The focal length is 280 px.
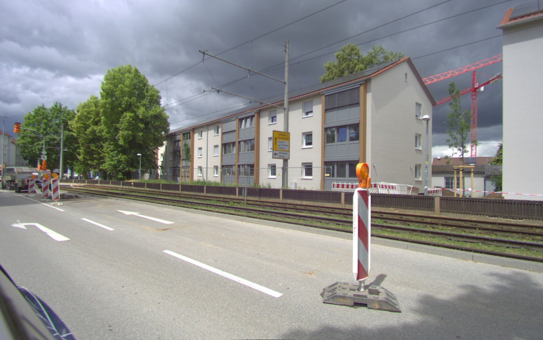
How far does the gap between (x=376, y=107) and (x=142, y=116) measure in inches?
1289

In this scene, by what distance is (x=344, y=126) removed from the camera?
21158 mm

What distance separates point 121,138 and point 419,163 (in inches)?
1438

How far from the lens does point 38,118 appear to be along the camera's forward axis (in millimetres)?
52517

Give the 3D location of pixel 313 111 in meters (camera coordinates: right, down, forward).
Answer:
(3.90, -4.69, 23.68)

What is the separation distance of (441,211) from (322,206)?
15.7 feet

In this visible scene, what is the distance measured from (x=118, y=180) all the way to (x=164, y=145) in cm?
877

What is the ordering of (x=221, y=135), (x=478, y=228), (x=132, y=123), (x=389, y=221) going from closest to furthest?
(x=478, y=228) → (x=389, y=221) → (x=221, y=135) → (x=132, y=123)

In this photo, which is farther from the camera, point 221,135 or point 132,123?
point 132,123

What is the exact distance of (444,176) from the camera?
130 ft

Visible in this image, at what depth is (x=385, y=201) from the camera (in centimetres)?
1207

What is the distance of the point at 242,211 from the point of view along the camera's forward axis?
40.5ft

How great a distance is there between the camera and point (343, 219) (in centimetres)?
1033

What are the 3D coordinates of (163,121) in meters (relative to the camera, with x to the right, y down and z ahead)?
(-15.67, -6.96, 42.67)

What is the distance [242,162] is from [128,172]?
889 inches

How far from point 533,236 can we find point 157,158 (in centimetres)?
5476

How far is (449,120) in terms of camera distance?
1313cm

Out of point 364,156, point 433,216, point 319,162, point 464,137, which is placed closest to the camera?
point 433,216

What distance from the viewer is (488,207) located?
9.64 metres

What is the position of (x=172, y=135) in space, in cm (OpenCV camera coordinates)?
(-1631, -556, 4852)

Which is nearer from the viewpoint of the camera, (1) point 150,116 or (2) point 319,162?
(2) point 319,162

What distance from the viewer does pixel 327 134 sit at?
22.4 meters
